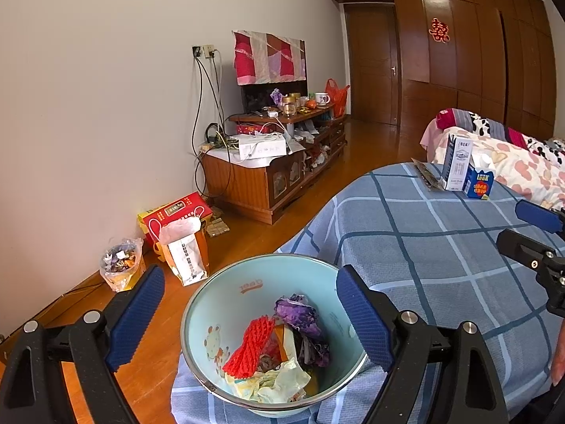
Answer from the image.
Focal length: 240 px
how wide the paper bag at [183, 241] is? [mm] Reply in plain English.
Answer:
The physical width of the paper bag at [183, 241] comes out to 188mm.
Tell me the actual length of the paper bag at [183, 241]. [mm] Reply in plain English.
Answer:
Judging from the image, the paper bag at [183, 241] is about 302mm long.
Estimate how far from the lens the paper bag at [183, 241] is. [mm] Reply in plain English.
Answer:
The camera is separated from the paper bag at [183, 241] by 977mm.
Quick check: how far is the wooden TV stand at [259, 193] from the paper bag at [183, 241]? [mm] Reply in plain English.
Answer:
The segment joining the wooden TV stand at [259, 193] and the paper bag at [183, 241] has a length of 539mm.
